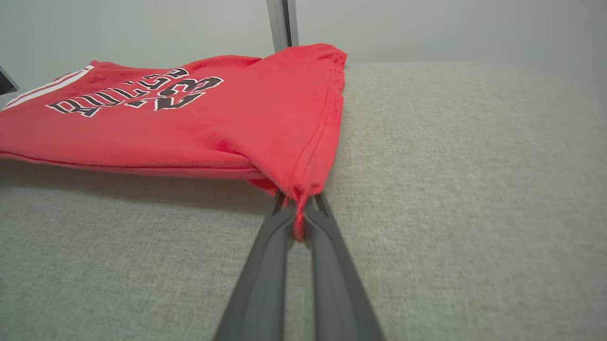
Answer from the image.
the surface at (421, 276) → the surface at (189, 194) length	14.5 cm.
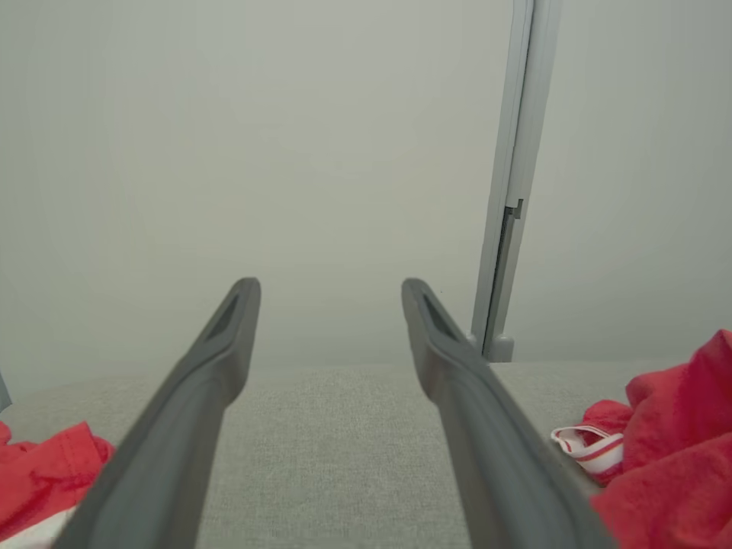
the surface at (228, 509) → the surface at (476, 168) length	56.9 cm.
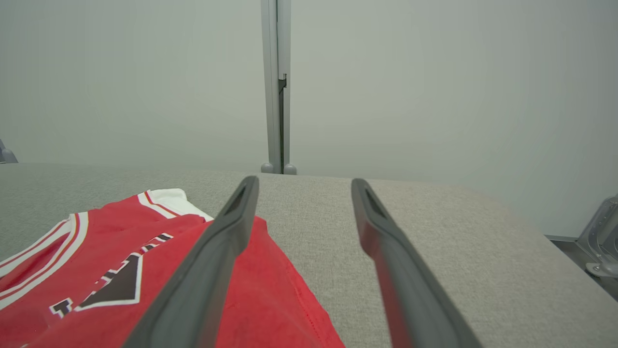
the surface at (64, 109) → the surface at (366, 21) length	90.7 cm.
